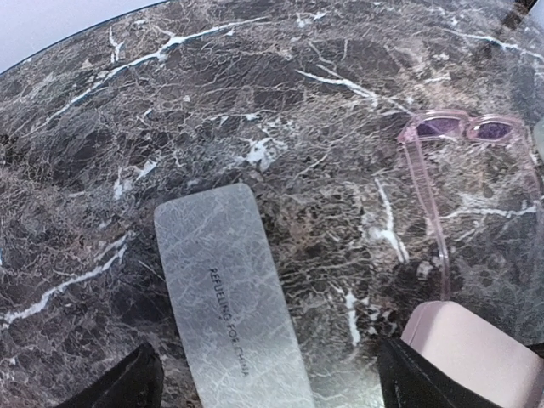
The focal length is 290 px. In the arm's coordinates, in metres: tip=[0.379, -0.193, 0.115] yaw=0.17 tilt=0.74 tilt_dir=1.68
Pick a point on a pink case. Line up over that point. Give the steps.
Pink case: at (480, 357)
Going straight down, the gripper lands at: (265, 336)
Offset right in the image ≈ 0.135 m
Offset up in the image ≈ -0.030 m
Image right, in the arm's axes = (cos(yaw), sin(yaw)) = (cos(0.17), sin(0.17)) = (0.986, 0.169)
Image up, in the arm's axes = (-sin(yaw), cos(yaw)) = (-0.169, 0.986)
Move = offset right · image right + offset up · image up = 0.135 · (0.986, 0.169) + (-0.030) · (-0.169, 0.986) = (0.138, -0.007) m
Target = tip + move = (0.379, -0.193) + (0.138, -0.007) = (0.517, -0.200) m
Distance to move = √(0.138² + (-0.007)²) = 0.138 m
Lined up already (within 0.02 m)? 0.138 ≥ 0.02, so no
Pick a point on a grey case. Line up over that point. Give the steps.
Grey case: at (233, 319)
Going straight down, the gripper lands at: (265, 336)
Offset right in the image ≈ -0.019 m
Offset up in the image ≈ 0.010 m
Image right, in the arm's axes = (cos(yaw), sin(yaw)) = (cos(0.17), sin(0.17)) = (0.986, 0.169)
Image up, in the arm's axes = (-sin(yaw), cos(yaw)) = (-0.169, 0.986)
Move = offset right · image right + offset up · image up = -0.019 · (0.986, 0.169) + 0.010 · (-0.169, 0.986) = (-0.020, 0.007) m
Target = tip + move = (0.379, -0.193) + (-0.020, 0.007) = (0.359, -0.186) m
Distance to move = √((-0.020)² + 0.007²) = 0.021 m
Lined up already (within 0.02 m)? 0.021 ≥ 0.02, so no
